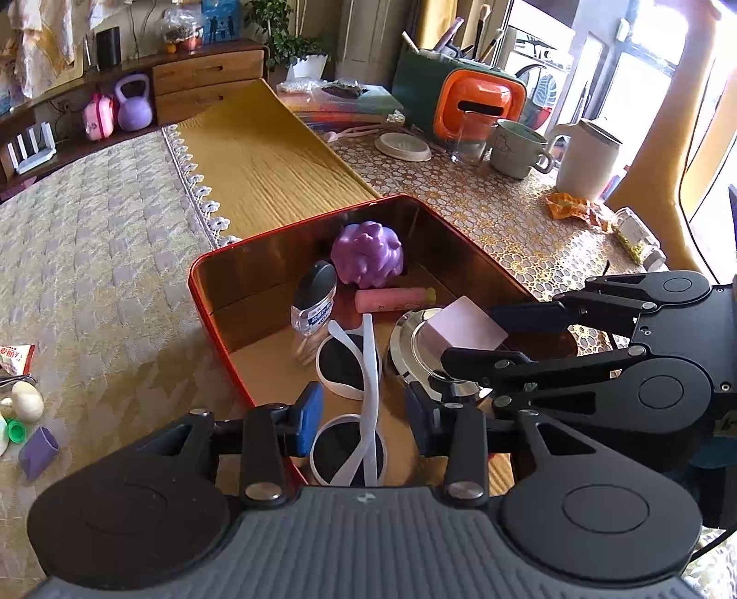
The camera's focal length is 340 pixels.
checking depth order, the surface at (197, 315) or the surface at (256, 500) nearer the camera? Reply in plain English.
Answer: It looks like the surface at (256, 500) is nearer.
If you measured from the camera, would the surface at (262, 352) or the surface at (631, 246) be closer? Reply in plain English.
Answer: The surface at (262, 352), I think.
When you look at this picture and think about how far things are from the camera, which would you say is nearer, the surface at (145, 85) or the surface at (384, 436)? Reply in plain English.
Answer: The surface at (384, 436) is nearer.
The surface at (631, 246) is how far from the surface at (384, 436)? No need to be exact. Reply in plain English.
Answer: The distance is about 18 inches.
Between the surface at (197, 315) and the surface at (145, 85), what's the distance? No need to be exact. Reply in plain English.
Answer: My estimate is 59 inches.
